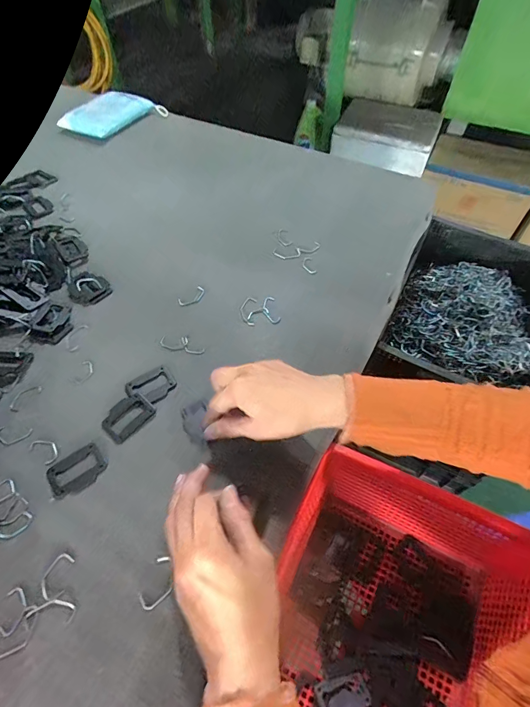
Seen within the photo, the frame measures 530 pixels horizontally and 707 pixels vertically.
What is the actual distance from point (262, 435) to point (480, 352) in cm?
38.9

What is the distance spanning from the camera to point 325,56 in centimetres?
151.6

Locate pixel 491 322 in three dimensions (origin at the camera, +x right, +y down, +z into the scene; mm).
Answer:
(347, -48, 565)

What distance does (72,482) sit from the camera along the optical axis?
359 mm

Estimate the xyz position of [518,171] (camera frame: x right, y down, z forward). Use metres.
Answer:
(1.165, -0.838, 1.689)

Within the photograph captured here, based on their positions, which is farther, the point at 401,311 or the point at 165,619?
the point at 401,311

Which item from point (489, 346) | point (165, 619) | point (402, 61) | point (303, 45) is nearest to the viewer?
point (165, 619)

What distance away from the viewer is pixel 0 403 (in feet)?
1.333

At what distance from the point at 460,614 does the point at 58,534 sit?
0.418 metres

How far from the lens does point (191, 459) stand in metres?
0.370

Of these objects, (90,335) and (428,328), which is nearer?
(90,335)

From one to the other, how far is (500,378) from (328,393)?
1.175 ft

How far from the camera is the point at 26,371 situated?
43.0cm

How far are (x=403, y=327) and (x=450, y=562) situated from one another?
0.341m

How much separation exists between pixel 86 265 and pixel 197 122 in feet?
1.523

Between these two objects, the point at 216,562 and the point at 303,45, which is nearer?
the point at 216,562

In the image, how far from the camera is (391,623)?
1.300 feet

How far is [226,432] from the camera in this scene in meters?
0.339

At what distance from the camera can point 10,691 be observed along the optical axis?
0.271 meters

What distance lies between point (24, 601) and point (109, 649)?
8.4 centimetres

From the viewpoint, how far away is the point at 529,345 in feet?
1.800

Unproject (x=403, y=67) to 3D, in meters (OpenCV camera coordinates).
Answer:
(0.558, -1.151, 1.480)

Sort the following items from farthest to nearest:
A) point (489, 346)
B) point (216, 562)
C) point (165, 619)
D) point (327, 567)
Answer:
point (489, 346) → point (327, 567) → point (165, 619) → point (216, 562)
